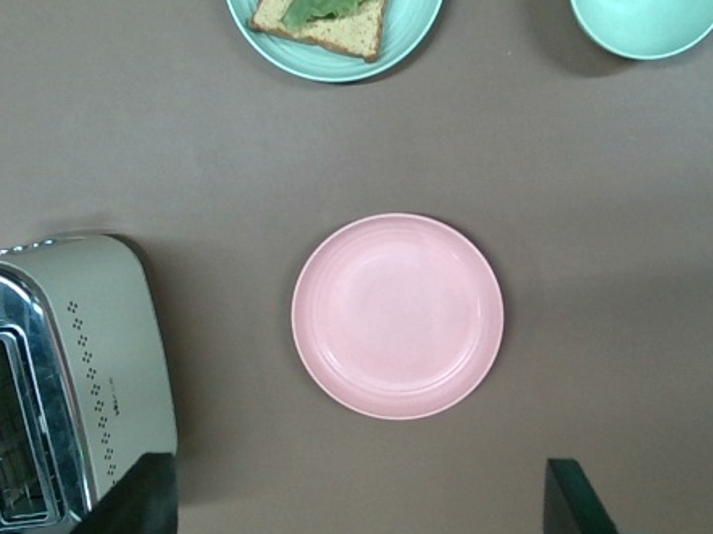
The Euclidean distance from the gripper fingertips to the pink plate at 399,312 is 444 mm.
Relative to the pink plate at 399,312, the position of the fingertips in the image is lower.
